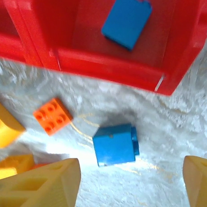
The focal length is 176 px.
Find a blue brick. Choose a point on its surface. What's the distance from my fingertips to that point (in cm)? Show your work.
Where the fingertips would meet: pixel (131, 165), depth ≈ 9.3 cm
Blue brick: pixel (126, 20), depth ≈ 15.0 cm
Forward = object depth - fingertip depth = 15.0 - 9.3 = 5.7 cm
Right of the fingertips ≈ -0.4 cm
Down from the fingertips ≈ -10.4 cm
Distance = sqrt(forward^2 + right^2 + down^2) = sqrt(5.7^2 + (-0.4)^2 + (-10.4)^2) = 11.9 cm
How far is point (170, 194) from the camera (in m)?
0.213
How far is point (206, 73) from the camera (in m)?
0.191
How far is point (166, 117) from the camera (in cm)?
19.9
